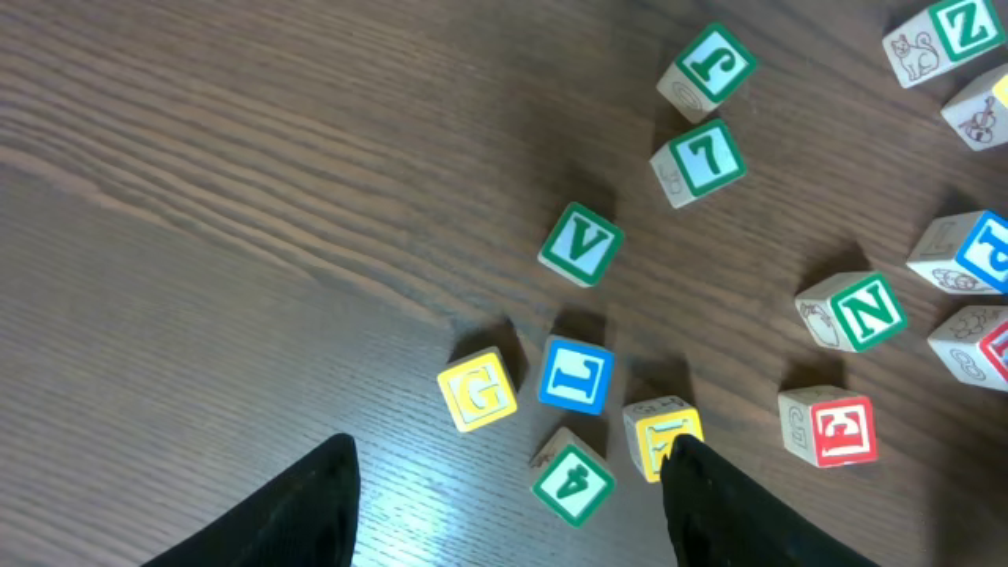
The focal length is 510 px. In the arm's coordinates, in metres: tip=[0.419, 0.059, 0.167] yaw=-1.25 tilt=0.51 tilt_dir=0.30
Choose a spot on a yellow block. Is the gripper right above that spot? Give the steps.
Yellow block: at (474, 383)
Going straight down, the gripper lands at: (500, 372)
Error right in the picture: about -0.011 m
Error up in the picture: about -0.006 m
Picture right, in the arm's axes = (cos(yaw), sin(yaw)) = (cos(-1.25), sin(-1.25)) = (0.315, -0.949)
Picture up, in the arm's axes = (-sin(yaw), cos(yaw)) = (0.949, 0.315)
Move = error right * picture right + error up * picture up = -0.011 * (0.315, -0.949) + (-0.006) * (0.949, 0.315) = (-0.009, 0.009) m
New position = tip + move = (0.419, 0.059) + (-0.009, 0.009) = (0.410, 0.068) m
Length of the move = sqrt((-0.009)^2 + 0.009^2) = 0.013 m
Lined up (within 0.02 m)? 0.013 < 0.02, so yes
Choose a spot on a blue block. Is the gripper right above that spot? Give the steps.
Blue block: at (575, 377)
Going straight down, the gripper lands at: (500, 372)
Error right in the picture: about 0.035 m
Error up in the picture: about -0.001 m
Picture right, in the arm's axes = (cos(yaw), sin(yaw)) = (cos(-1.25), sin(-1.25)) = (0.315, -0.949)
Picture up, in the arm's axes = (-sin(yaw), cos(yaw)) = (0.949, 0.315)
Move = error right * picture right + error up * picture up = 0.035 * (0.315, -0.949) + (-0.001) * (0.949, 0.315) = (0.010, -0.034) m
New position = tip + move = (0.419, 0.059) + (0.010, -0.034) = (0.429, 0.025) m
Length of the move = sqrt(0.010^2 + (-0.034)^2) = 0.035 m
Lined up (within 0.02 m)? 0.035 >= 0.02, so no
